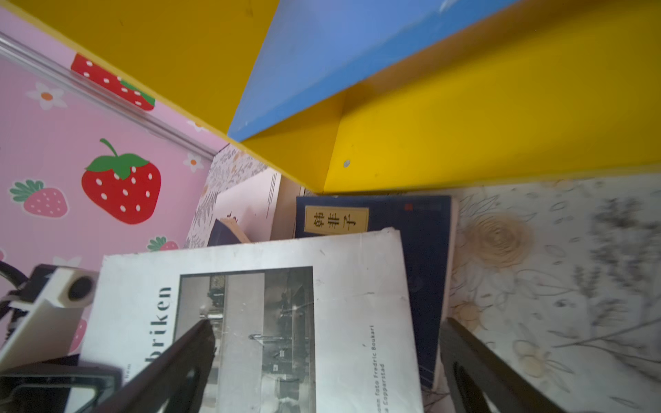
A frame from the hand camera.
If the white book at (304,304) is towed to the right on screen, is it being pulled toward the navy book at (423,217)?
yes

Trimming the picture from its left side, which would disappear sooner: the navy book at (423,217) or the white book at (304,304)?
the white book

